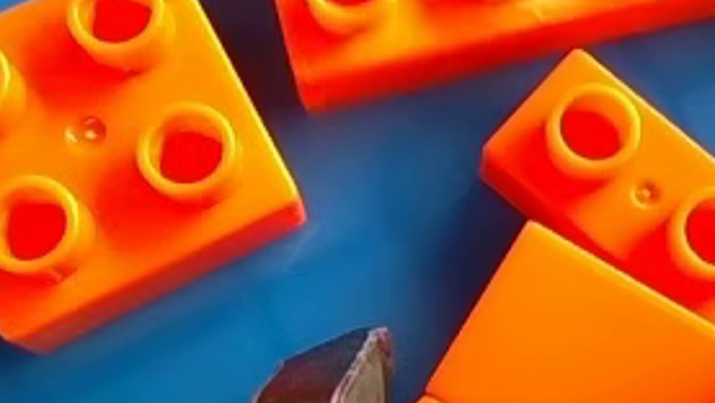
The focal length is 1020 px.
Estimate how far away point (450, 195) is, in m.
0.11
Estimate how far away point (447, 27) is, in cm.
10.5
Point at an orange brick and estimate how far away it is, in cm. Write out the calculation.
Location: (86, 135)
Edge pixels: (23, 4), (164, 294)
Apparent size = sqrt((164 - 23)^2 + (294 - 4)^2) = 322 px
Real size: about 3.2 cm
Depth = focal length * real size / apparent size = 1020 * 3.2 / 322 = 10.1 cm
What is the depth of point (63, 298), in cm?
9.6
